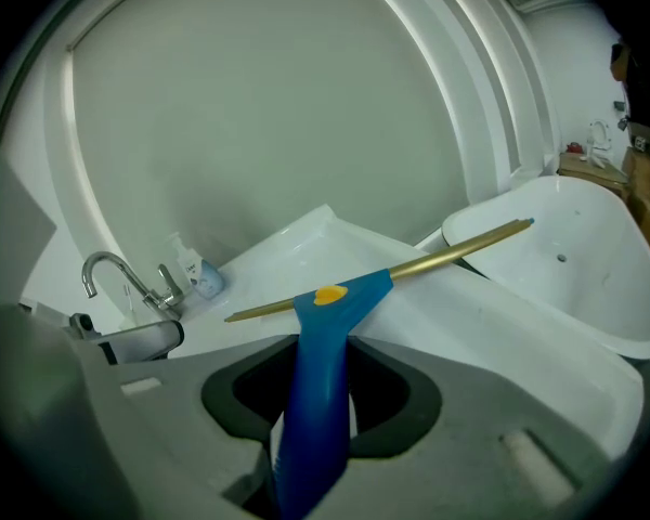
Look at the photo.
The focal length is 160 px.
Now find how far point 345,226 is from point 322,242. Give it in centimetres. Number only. 7.0
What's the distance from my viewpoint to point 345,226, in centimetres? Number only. 31.8
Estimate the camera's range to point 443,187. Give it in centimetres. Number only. 61.6
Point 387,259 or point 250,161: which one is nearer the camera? point 387,259
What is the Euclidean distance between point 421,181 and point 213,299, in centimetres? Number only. 81.6
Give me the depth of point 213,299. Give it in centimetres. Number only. 33.4
